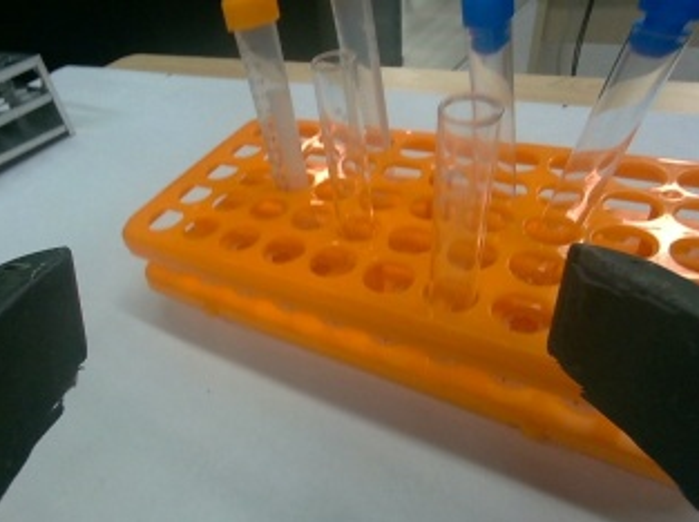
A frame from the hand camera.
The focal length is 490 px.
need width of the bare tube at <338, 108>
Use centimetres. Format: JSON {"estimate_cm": 1.5}
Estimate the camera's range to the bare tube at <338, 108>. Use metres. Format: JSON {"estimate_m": 0.173}
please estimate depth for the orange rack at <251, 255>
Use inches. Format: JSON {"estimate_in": 7.7}
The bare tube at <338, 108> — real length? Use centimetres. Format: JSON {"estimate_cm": 7.1}
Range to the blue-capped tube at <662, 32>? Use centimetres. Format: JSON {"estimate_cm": 12.8}
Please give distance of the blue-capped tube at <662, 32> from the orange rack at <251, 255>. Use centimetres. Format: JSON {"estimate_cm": 14.4}
